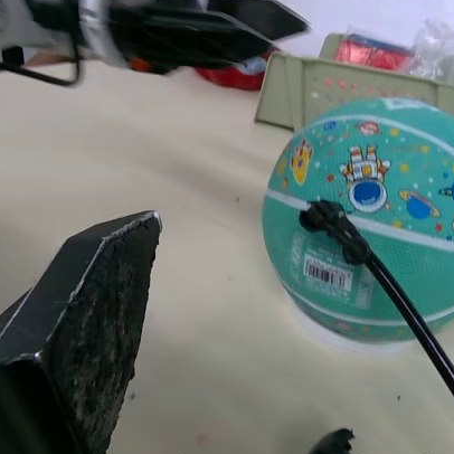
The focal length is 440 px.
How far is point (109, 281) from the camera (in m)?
0.071
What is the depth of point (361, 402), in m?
0.261
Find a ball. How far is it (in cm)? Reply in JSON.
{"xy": [398, 161], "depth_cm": 24.7}
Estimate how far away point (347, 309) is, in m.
0.265
